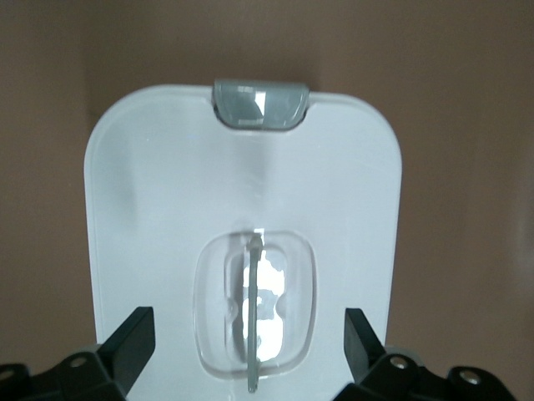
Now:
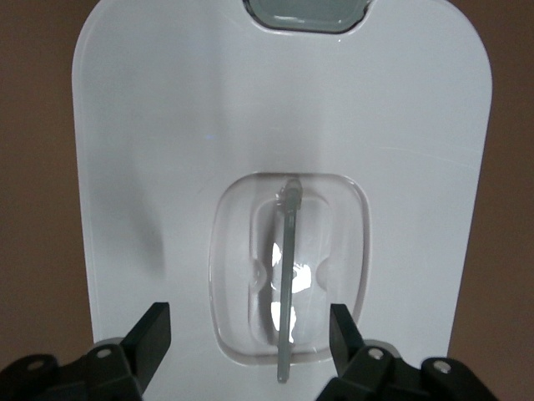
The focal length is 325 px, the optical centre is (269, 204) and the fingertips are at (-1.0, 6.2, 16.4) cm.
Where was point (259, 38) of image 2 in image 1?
[227, 136]
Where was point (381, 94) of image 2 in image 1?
[319, 171]
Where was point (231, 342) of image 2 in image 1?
[211, 363]
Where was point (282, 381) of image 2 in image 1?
[252, 391]
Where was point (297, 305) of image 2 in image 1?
[261, 330]
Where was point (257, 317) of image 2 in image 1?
[231, 341]
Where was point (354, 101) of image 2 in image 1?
[299, 177]
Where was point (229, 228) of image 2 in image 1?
[208, 274]
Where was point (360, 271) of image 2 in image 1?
[311, 301]
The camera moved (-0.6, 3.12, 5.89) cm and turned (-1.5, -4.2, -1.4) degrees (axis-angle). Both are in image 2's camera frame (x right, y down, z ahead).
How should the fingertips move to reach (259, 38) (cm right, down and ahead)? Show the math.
In image 1: (227, 136)
Lens distortion: small
Corrected for the turn = (227, 136) rotated by (1.5, 4.2, 1.4) degrees = (253, 127)
Parallax in y = 127 − 38 = 89 px
Pixels from centre = 127 − 204 = -77 px
Depth = (focal length × move down − pixels from centre × move ahead) / parallax = (325 × 3.12 − (-77) × 5.89) / 89 = (1014 − (-453.53)) / 89 = 1467.53 / 89 = 16.5 cm
Right of the camera = (x − centre x) × depth / focal length = (259 − 269) × 16.5 / 325 = -0.5 cm
Down from the camera = (y − centre y) × depth / focal length = (38 − 204) × 16.5 / 325 = -8.4 cm
Offset = (right, down, depth) − fingertips = (-0.5, -8.4, 16.5) − (-1.0, 6.2, 16.4) = (0.5, -14.6, 0.1) cm
Between the fingers? no
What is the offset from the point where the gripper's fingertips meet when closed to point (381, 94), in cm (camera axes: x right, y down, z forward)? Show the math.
In image 1: (319, 171)
Lens distortion: small
Corrected for the turn = (319, 171) rotated by (1.5, 4.2, 1.4) degrees = (345, 163)
Parallax in y = 163 − 94 = 69 px
Pixels from centre = 163 − 204 = -41 px
Depth = (focal length × move down − pixels from centre × move ahead) / parallax = (325 × 3.12 − (-41) × 5.89) / 69 = (1014 − (-241.49)) / 69 = 1255.49 / 69 = 18.2 cm
Right of the camera = (x − centre x) × depth / focal length = (381 − 269) × 18.2 / 325 = 6.3 cm
Down from the camera = (y − centre y) × depth / focal length = (94 − 204) × 18.2 / 325 = -6.2 cm
Offset = (right, down, depth) − fingertips = (6.3, -6.2, 18.2) − (-1.0, 6.2, 16.4) = (7.3, -12.4, 1.8) cm
Between the fingers? no
